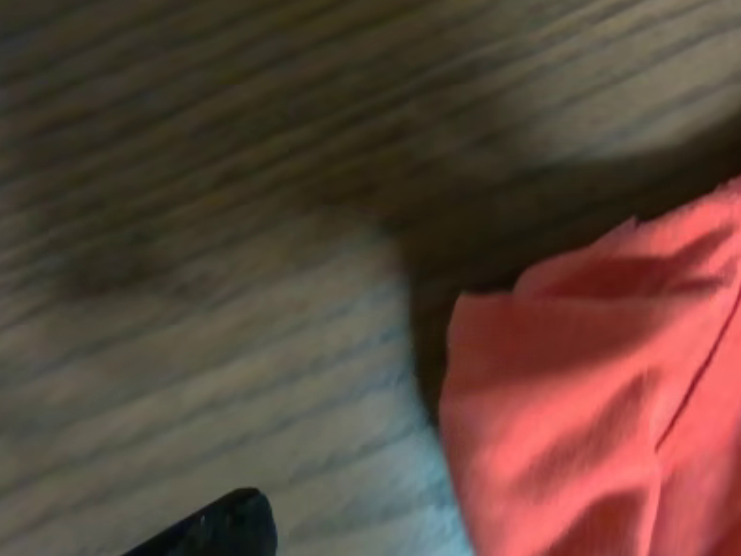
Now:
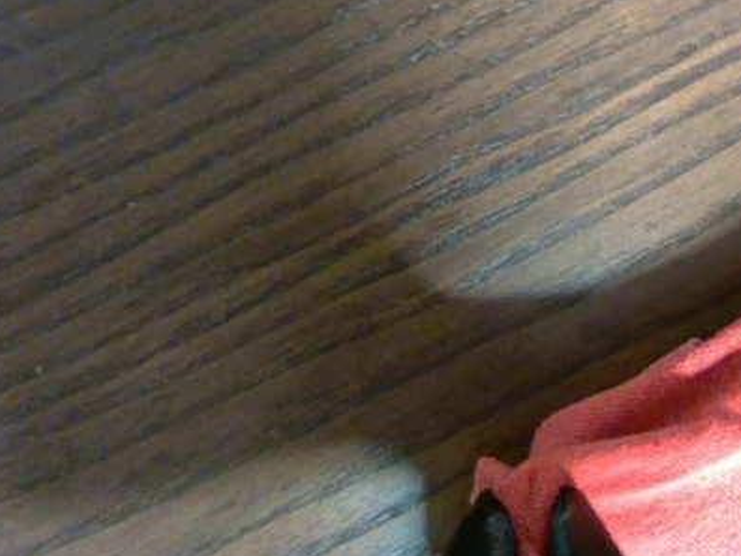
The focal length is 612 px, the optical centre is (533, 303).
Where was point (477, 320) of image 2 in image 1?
[456, 186]
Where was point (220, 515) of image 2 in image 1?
[249, 327]
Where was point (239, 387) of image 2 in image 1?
[268, 226]
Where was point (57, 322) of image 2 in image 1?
[131, 162]
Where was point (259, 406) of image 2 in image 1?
[283, 242]
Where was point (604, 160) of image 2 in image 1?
[561, 65]
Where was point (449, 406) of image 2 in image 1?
[431, 255]
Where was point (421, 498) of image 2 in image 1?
[406, 328]
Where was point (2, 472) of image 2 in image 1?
[87, 278]
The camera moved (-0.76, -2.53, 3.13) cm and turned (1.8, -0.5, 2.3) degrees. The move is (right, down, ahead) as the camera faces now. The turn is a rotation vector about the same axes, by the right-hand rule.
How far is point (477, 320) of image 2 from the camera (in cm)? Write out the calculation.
Same point in image 1: (456, 186)
Lens distortion: small
Corrected for the turn = (456, 186) rotated by (-1.8, 0.5, -2.3) degrees = (458, 209)
Disparity in y = 209 - 320 = -111 px
Pixels from centre = 209 - 303 = -94 px
Depth = (focal length * move down - pixels from centre * move ahead) / disparity = (612 * (-2.53) - (-94) * 3.13) / (-111) = (-1548.36 - (-294.22)) / (-111) = -1254.14 / (-111) = 11.3 cm
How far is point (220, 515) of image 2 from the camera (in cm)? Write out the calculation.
Same point in image 1: (249, 327)
Lens distortion: small
Corrected for the turn = (249, 327) rotated by (-1.8, 0.5, -2.3) degrees = (256, 357)
Disparity in y = 357 - 515 = -158 px
Pixels from centre = 357 - 303 = 54 px
Depth = (focal length * move down - pixels from centre * move ahead) / disparity = (612 * (-2.53) - 54 * 3.13) / (-158) = (-1548.36 - 169.02) / (-158) = -1717.38 / (-158) = 10.9 cm
